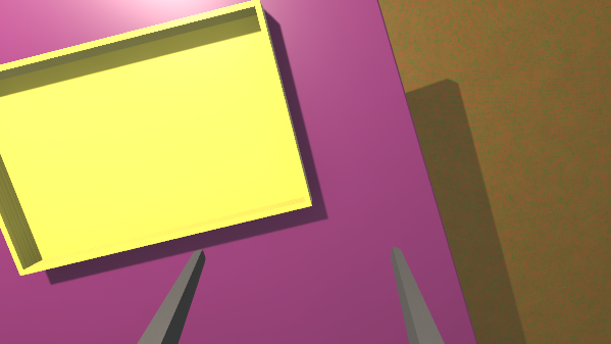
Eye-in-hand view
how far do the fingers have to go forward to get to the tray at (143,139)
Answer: ~7.2 in.
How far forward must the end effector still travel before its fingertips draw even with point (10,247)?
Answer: ~4.7 in.
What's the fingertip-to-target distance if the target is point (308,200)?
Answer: ~6.7 in.
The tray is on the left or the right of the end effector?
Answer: Left.
